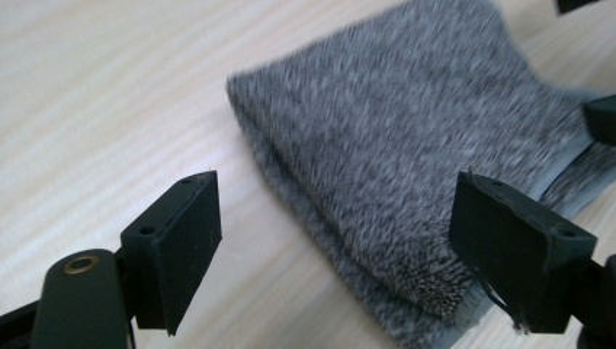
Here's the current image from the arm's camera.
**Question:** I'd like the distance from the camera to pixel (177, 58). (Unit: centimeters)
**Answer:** 17.4 cm, roughly.

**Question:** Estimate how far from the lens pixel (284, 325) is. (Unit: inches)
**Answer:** Looks like 4.8 in.

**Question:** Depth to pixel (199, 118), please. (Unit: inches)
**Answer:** Close to 6.2 in.

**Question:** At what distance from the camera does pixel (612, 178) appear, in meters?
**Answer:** I'd say 0.134 m.

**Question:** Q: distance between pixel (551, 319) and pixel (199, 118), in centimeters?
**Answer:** Estimated: 15.2 cm.

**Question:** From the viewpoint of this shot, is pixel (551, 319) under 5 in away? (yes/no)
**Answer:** Yes

